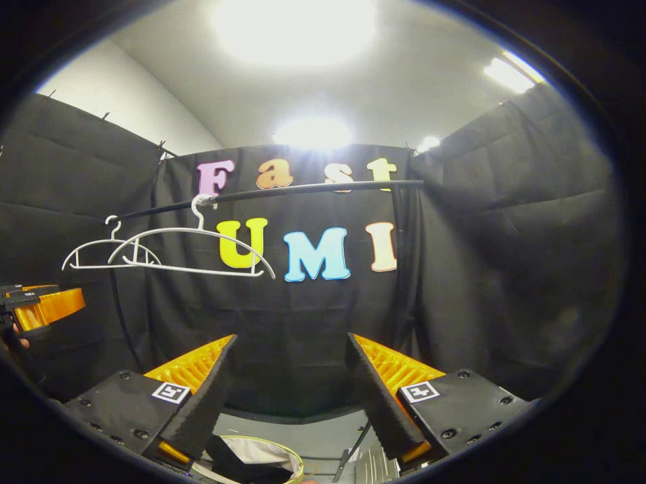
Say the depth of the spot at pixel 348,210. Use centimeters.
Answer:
Approximately 115.7 cm.
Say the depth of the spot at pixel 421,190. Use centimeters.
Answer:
Approximately 109.7 cm.
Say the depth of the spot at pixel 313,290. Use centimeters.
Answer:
Approximately 101.7 cm.
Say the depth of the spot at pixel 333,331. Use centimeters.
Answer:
Approximately 95.3 cm.
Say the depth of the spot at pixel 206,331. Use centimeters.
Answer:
Approximately 92.9 cm.
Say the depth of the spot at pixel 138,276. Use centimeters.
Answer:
Approximately 88.3 cm.
